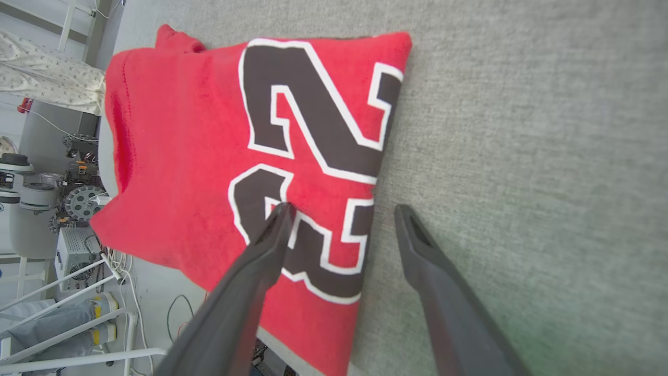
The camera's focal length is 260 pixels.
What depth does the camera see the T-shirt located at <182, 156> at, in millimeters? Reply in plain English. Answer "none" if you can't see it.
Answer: Measured from the camera, the T-shirt located at <182, 156> is 149 mm away.
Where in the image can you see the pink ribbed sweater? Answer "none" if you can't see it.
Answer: none
